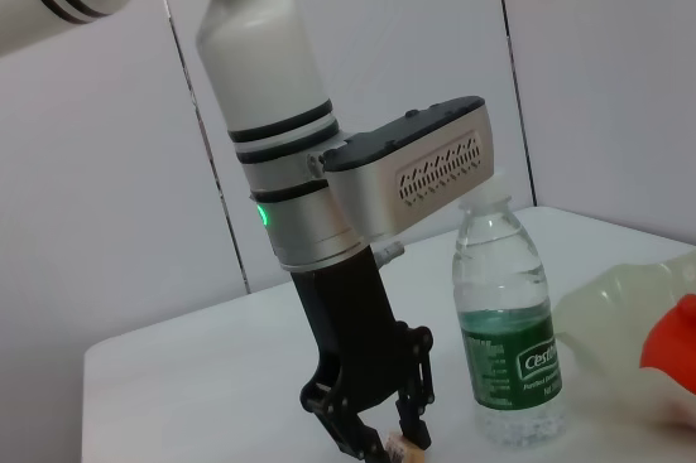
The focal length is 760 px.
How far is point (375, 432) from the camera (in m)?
0.458
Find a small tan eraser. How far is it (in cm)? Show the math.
Position in the image: (408, 461)
Opposite edges: (391, 462), (422, 451)
Size in pixels = sqrt((422 - 391)^2 + (462 - 451)^2) = 33 px
Physical size: about 2.0 cm
Distance from the camera = focal length * physical size / size in pixels = 760 * 2.0 / 33 = 46.1 cm
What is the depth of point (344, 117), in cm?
93.8
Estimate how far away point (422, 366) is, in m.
0.474
